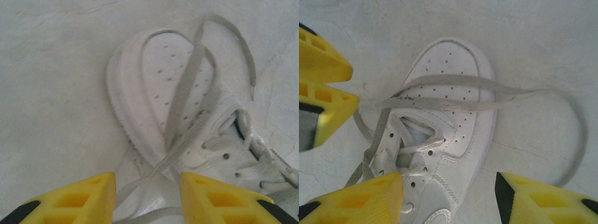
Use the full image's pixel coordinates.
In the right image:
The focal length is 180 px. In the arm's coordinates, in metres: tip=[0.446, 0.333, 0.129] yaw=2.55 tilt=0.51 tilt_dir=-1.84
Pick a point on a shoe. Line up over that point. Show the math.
Shoe: at (453, 121)
Going straight down, the gripper lands at: (461, 156)
Gap right in the image ≈ -0.004 m
Gap up in the image ≈ 0.030 m
Image right, in the arm's axes = (cos(yaw), sin(yaw)) = (cos(2.55), sin(2.55)) = (-0.830, 0.558)
Image up, in the arm's axes = (-sin(yaw), cos(yaw)) = (-0.558, -0.830)
Move = gap right · image right + gap up · image up = -0.004 · (-0.830, 0.558) + 0.030 · (-0.558, -0.830) = (-0.013, -0.027) m
New position = tip + move = (0.446, 0.333) + (-0.013, -0.027) = (0.433, 0.306) m
Length of the move = √((-0.013)² + (-0.027)²) = 0.030 m
Lined up already (within 0.02 m)? 0.030 ≥ 0.02, so no
